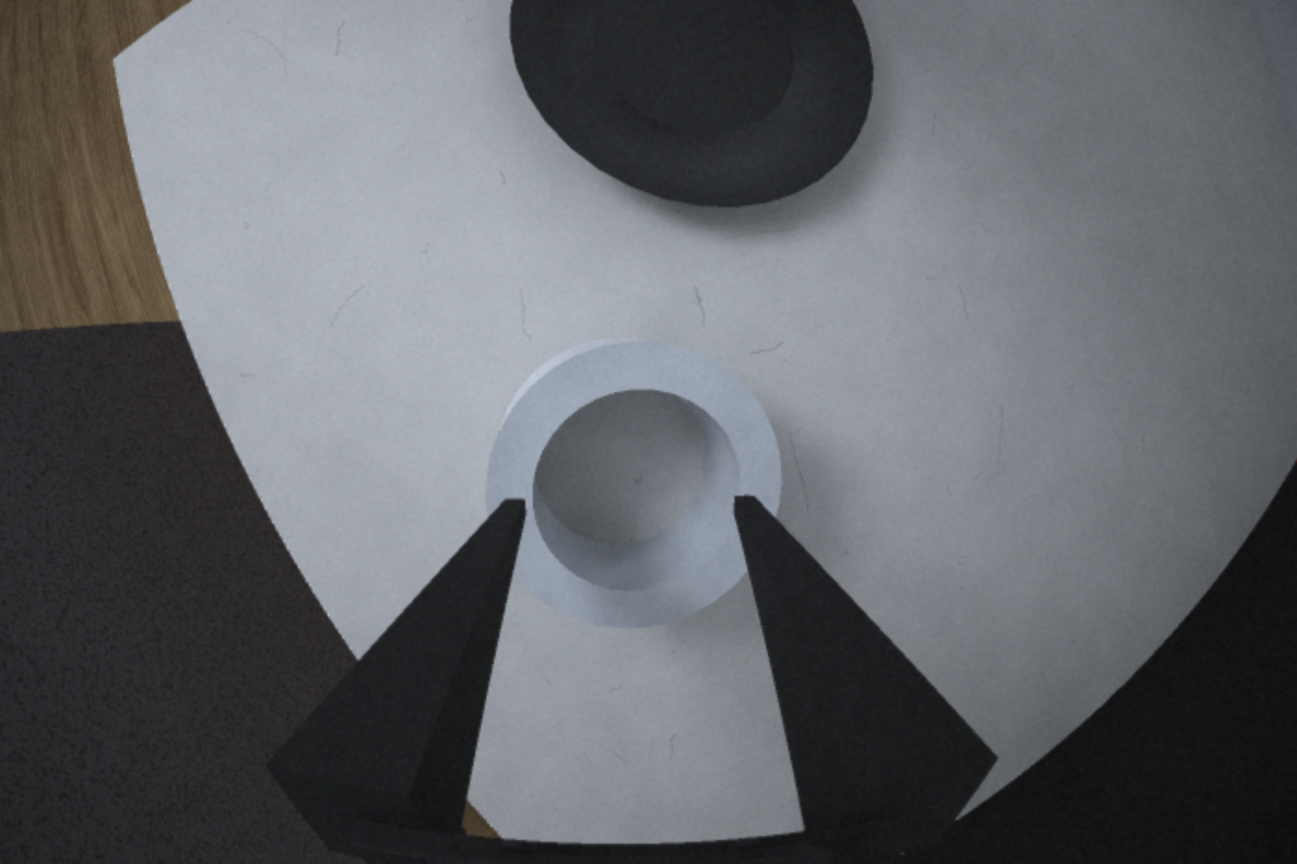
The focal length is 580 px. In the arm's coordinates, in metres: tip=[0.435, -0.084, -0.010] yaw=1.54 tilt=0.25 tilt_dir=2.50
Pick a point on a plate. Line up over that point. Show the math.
Plate: pixel (698, 78)
Where the gripper would land: (606, 457)
Error right in the picture ≈ 0.043 m
Error up in the picture ≈ 0.167 m
Picture right, in the arm's axes = (cos(yaw), sin(yaw)) = (cos(1.54), sin(1.54)) = (0.031, 1.000)
Picture up, in the arm's axes = (-sin(yaw), cos(yaw)) = (-1.000, 0.031)
Move = error right × picture right + error up × picture up = 0.043 × (0.031, 1.000) + 0.167 × (-1.000, 0.031) = (-0.166, 0.048) m
Target = tip + move = (0.435, -0.084) + (-0.166, 0.048) = (0.269, -0.036) m
Length of the move = √((-0.166)² + 0.048²) = 0.173 m
Lined up before the move (within 0.02 m)? 0.173 ≥ 0.02, so no
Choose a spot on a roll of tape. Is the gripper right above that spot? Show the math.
Roll of tape: pixel (676, 552)
Where the gripper would land: (606, 457)
Error right in the picture ≈ 0.025 m
Error up in the picture ≈ -0.035 m
Picture right, in the arm's axes = (cos(yaw), sin(yaw)) = (cos(1.54), sin(1.54)) = (0.031, 1.000)
Picture up, in the arm's axes = (-sin(yaw), cos(yaw)) = (-1.000, 0.031)
Move = error right × picture right + error up × picture up = 0.025 × (0.031, 1.000) + (-0.035) × (-1.000, 0.031) = (0.036, 0.024) m
Target = tip + move = (0.435, -0.084) + (0.036, 0.024) = (0.471, -0.060) m
Length of the move = √(0.036² + 0.024²) = 0.043 m
Lined up (within 0.02 m)? 0.043 ≥ 0.02, so no
